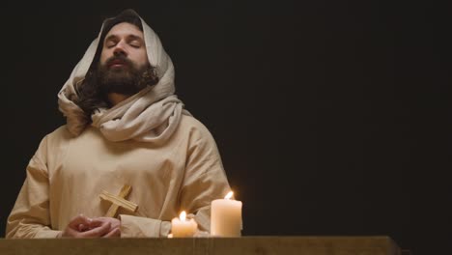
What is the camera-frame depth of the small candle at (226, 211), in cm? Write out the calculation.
Opposite edges: (229, 190), (229, 237)
Physical span across the line of sight ≈ 12.6 cm
Span in pixels = 237 − 190 = 47 px
Focal length ≈ 1480 px
Depth = focal length × physical span ÷ span in pixels = 1480 × 12.6 ÷ 47 = 396.8 cm
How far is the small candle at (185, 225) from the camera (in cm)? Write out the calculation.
Opposite edges: (171, 224), (197, 224)
Physical span across the line of sight ≈ 7.2 cm
Span in pixels = 197 − 171 = 26 px
Depth = focal length × physical span ÷ span in pixels = 1480 × 7.2 ÷ 26 = 409.8 cm
